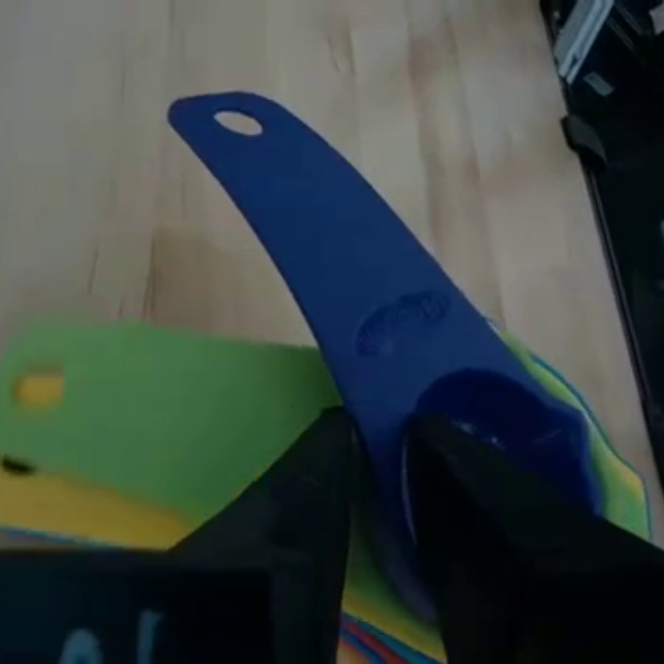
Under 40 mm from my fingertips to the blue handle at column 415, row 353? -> yep
